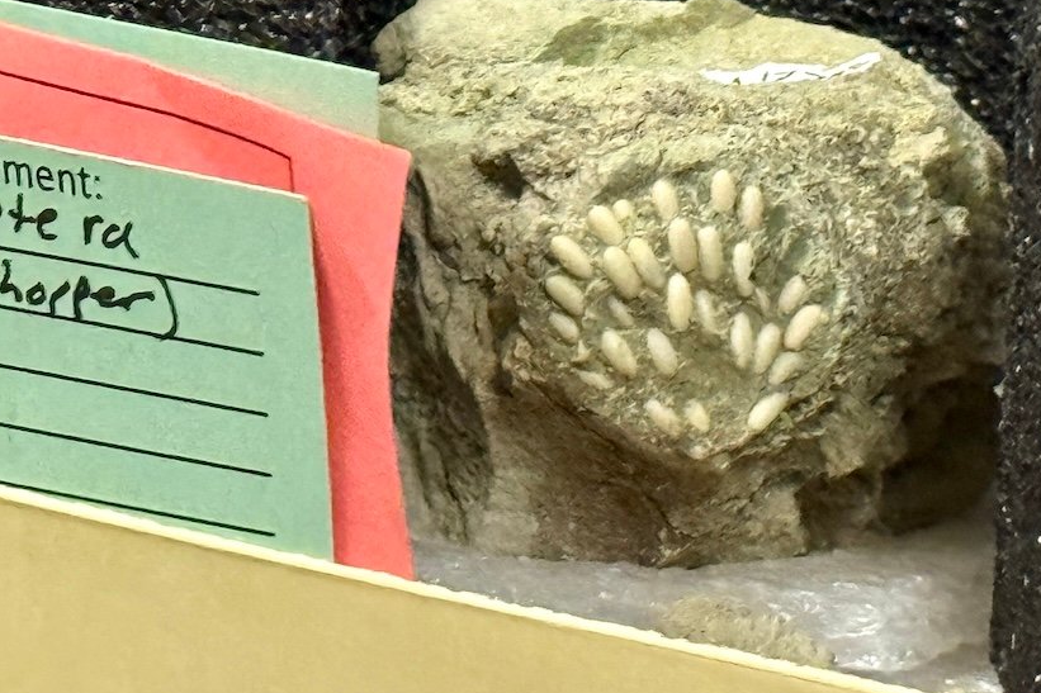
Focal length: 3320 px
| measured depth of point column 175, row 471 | 0.32 meters |
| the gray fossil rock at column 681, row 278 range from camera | 0.33 meters |
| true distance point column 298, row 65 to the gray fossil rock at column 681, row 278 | 0.05 meters |
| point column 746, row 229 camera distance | 0.33 meters |
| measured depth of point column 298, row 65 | 0.31 meters |
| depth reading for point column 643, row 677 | 0.30 meters |
